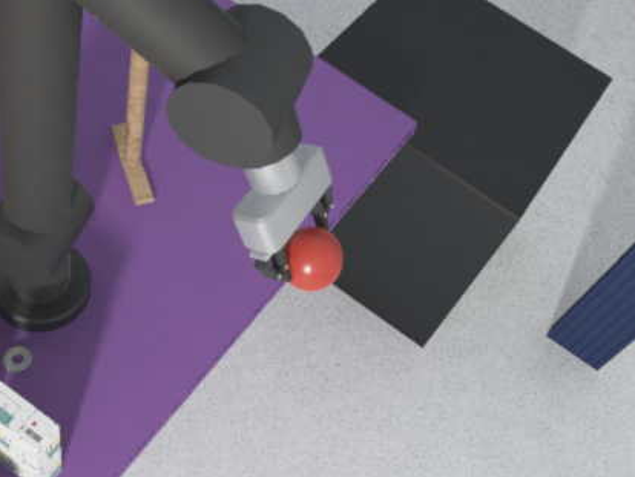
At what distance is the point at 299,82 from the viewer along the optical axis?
2.685 ft

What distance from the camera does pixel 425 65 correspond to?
1.86 m

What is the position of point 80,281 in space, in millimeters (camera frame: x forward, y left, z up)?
(1241, 342, -62)

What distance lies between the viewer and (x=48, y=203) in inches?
39.69

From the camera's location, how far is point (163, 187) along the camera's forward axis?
140.1cm

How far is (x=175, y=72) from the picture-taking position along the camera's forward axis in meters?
0.77

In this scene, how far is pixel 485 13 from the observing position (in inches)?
78.83

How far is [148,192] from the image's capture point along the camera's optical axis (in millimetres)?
1376

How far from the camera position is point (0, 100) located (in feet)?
2.85

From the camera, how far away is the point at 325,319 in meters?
2.16

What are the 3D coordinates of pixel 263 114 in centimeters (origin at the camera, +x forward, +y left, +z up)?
(75.6, 4.8, 11.0)
